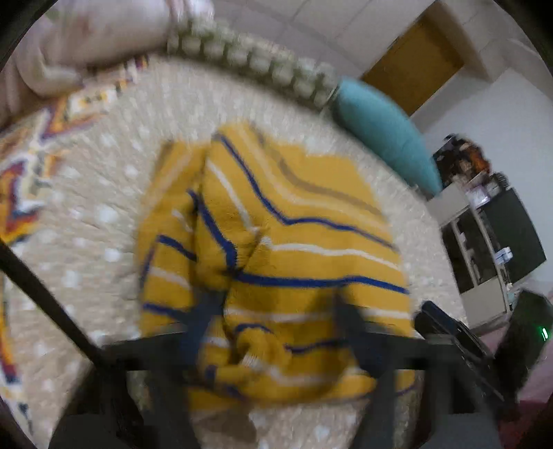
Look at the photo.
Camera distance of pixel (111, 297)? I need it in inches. Pixel (111, 297) sits about 4.2 in away.
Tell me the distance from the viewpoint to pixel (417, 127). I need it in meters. Maybe 2.218 m.
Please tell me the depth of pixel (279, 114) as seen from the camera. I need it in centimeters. I'd say 36.1 cm.
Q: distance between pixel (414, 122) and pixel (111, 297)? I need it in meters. ~3.421 m
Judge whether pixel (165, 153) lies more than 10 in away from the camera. No.
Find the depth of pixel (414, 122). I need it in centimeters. 226.5 cm or so.
